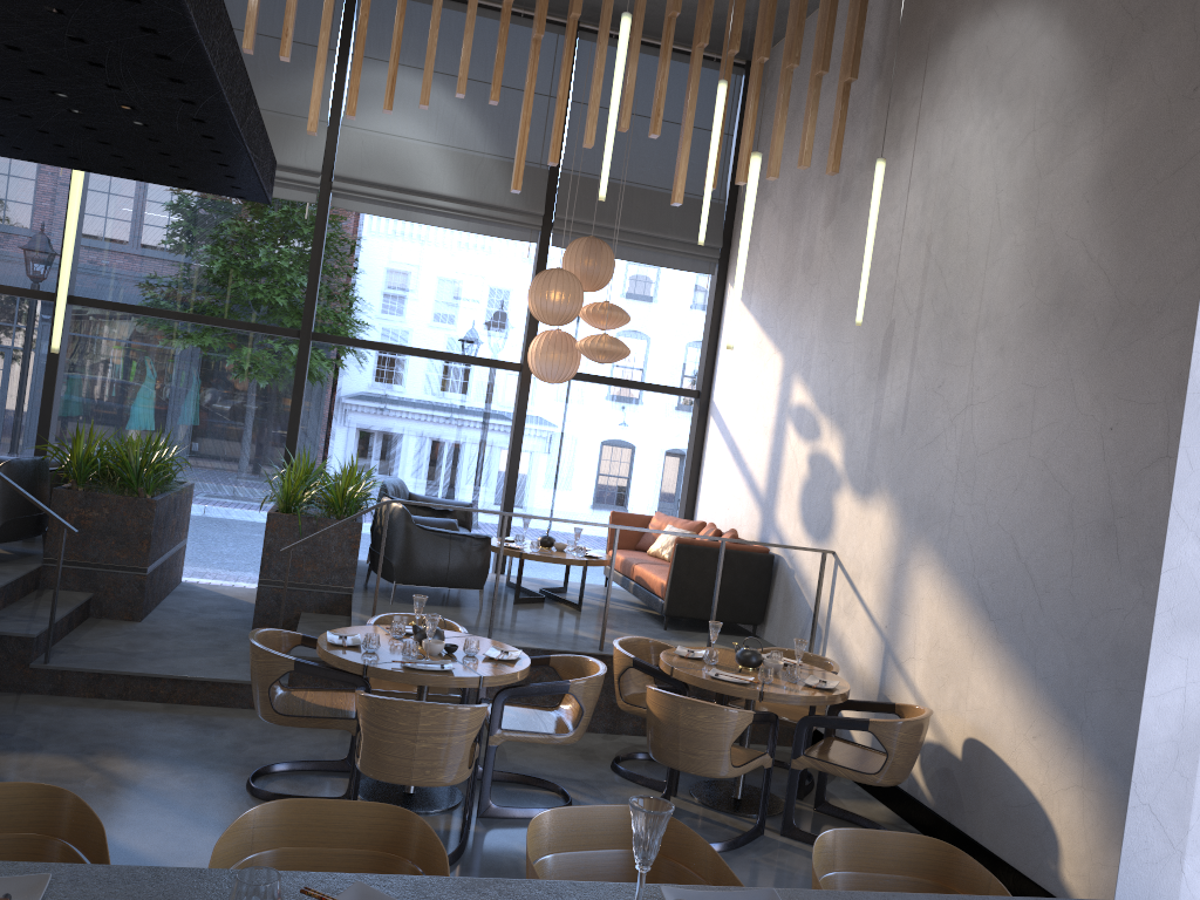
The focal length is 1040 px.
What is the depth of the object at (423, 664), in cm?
498.0
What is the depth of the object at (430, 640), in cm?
512.7
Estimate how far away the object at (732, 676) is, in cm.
564.0
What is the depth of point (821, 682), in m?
5.79
